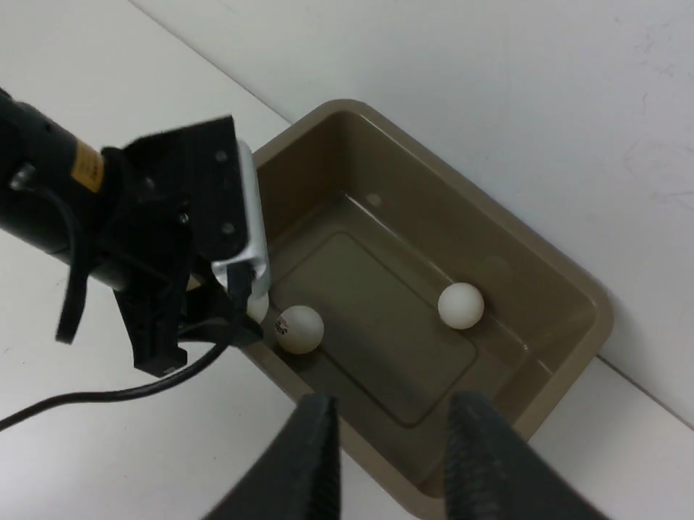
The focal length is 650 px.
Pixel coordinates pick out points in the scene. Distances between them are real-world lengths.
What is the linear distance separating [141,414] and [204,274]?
0.210 m

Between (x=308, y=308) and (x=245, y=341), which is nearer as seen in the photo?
(x=245, y=341)

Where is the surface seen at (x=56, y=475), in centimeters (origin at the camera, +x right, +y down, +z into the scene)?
(-21.5, 16.0, 49.5)

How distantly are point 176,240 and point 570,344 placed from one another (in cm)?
31.0

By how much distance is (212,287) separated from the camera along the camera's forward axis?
0.369m

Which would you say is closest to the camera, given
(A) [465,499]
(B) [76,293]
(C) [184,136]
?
(A) [465,499]

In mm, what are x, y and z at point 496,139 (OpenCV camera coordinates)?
(114, -92, 498)

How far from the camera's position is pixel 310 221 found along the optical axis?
0.620 metres

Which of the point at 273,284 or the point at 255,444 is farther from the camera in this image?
the point at 273,284

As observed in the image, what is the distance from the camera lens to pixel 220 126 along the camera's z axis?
329 millimetres

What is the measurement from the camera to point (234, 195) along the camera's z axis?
31.9cm

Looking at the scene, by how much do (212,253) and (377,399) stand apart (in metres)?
0.272

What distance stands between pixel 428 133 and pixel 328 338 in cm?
19.4

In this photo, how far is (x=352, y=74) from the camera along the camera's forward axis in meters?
0.566

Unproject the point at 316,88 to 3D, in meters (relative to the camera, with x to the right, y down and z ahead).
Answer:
(-0.028, -0.160, 0.616)

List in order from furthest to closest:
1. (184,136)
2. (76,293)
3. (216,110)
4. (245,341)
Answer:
(216,110), (245,341), (184,136), (76,293)

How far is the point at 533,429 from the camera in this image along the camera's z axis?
44.9 centimetres

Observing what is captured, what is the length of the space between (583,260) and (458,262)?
0.364 ft

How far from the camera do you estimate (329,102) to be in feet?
1.875

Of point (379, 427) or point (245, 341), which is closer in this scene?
point (245, 341)

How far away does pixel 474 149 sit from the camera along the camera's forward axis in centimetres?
52.1

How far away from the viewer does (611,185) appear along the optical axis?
1.474ft

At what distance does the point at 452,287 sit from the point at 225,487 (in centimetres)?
24.5
